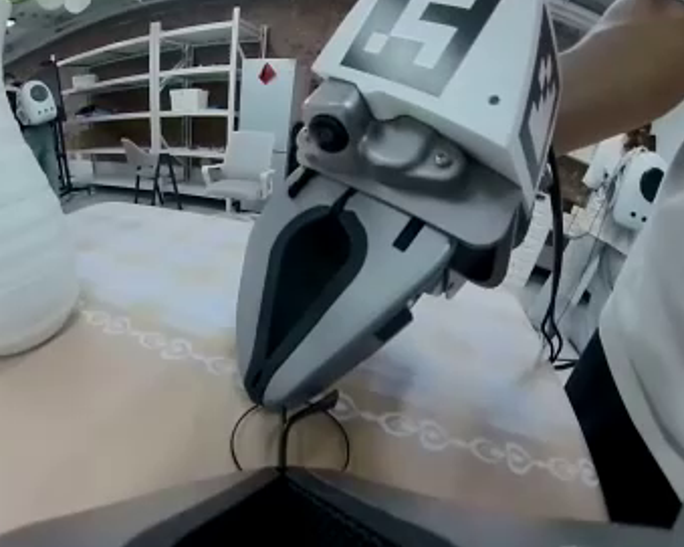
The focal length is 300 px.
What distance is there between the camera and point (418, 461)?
13.1 cm

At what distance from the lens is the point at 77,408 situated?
10.4cm

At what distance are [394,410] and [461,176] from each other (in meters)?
0.119

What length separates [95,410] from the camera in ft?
0.351

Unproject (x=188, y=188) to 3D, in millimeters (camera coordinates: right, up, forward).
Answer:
(-1684, 1007, 3126)

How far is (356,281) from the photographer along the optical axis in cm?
12.1

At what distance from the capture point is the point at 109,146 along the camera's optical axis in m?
3.374

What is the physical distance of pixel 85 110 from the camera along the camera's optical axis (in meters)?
3.168

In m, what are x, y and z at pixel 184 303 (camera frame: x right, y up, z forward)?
(-0.115, -0.020, 0.202)

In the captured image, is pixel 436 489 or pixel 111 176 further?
pixel 111 176

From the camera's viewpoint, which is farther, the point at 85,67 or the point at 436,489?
the point at 85,67

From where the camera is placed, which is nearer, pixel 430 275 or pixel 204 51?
pixel 430 275

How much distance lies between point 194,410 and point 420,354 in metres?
0.151

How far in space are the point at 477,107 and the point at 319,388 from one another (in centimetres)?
11.7

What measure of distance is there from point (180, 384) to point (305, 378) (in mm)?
75

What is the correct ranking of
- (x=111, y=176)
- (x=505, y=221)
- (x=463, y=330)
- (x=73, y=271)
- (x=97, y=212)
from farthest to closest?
(x=111, y=176)
(x=97, y=212)
(x=463, y=330)
(x=73, y=271)
(x=505, y=221)

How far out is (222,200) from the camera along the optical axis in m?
3.262

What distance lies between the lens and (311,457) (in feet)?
0.394

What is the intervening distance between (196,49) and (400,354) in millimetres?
4317

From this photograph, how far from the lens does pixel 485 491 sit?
4.76 inches

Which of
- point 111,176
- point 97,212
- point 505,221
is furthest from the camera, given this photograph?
point 111,176

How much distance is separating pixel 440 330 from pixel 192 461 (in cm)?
20.2

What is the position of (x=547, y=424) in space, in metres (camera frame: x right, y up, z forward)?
(0.137, -0.091, 0.169)
